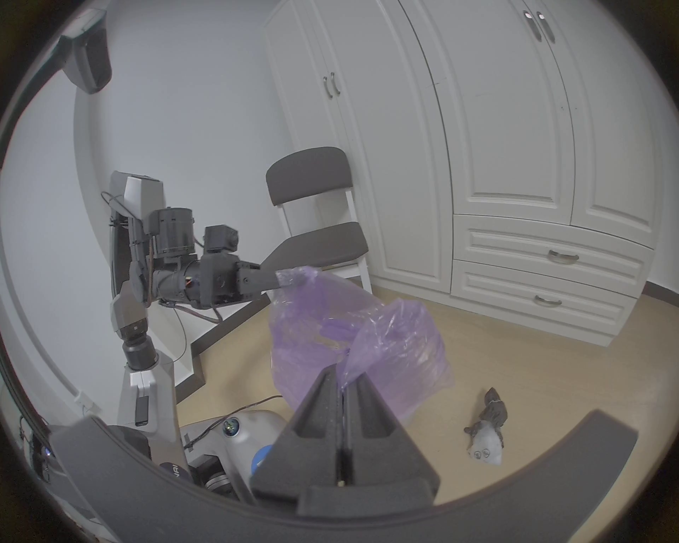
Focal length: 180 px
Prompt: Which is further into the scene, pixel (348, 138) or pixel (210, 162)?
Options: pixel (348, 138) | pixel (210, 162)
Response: pixel (210, 162)

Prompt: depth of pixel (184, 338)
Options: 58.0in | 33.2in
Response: 33.2in

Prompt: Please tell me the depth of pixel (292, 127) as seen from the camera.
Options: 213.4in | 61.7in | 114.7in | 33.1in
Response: 33.1in

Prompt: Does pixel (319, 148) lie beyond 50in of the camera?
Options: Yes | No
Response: No

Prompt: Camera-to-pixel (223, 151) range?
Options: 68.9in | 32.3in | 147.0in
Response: 32.3in

